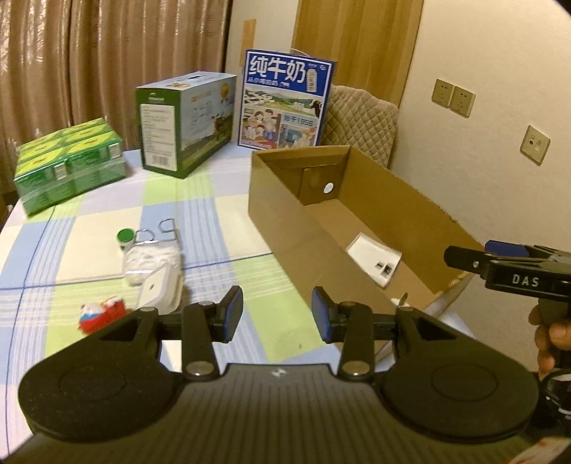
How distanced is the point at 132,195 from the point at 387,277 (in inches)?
19.75

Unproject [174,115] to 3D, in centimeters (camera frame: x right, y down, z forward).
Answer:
(-20.8, -22.2, 46.7)

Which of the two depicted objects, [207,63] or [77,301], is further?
[207,63]

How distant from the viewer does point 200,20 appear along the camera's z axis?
3.521 ft

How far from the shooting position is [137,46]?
1002 mm

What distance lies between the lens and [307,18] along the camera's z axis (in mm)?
576

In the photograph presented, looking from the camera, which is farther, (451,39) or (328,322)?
(451,39)

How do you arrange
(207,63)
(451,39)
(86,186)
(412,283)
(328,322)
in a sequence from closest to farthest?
1. (328,322)
2. (412,283)
3. (86,186)
4. (451,39)
5. (207,63)

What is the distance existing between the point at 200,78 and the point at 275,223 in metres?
0.421

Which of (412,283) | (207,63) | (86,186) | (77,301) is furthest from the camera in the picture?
(207,63)

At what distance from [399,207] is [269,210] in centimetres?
22.4

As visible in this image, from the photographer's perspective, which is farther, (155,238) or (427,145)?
(427,145)

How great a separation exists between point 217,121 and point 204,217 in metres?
0.296

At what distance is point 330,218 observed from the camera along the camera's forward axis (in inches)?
20.23

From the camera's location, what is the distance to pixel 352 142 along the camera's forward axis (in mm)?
840

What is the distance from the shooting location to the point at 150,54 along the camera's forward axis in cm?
105.7

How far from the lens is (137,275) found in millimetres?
328

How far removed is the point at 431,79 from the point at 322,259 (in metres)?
0.878

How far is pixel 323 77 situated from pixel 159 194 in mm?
456

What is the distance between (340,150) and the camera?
486 millimetres

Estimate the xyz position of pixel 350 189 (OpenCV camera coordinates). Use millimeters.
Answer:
(146, -77, 531)

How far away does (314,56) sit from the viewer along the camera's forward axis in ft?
2.174

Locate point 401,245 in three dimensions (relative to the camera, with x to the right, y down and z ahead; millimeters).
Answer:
(217, 33, 437)
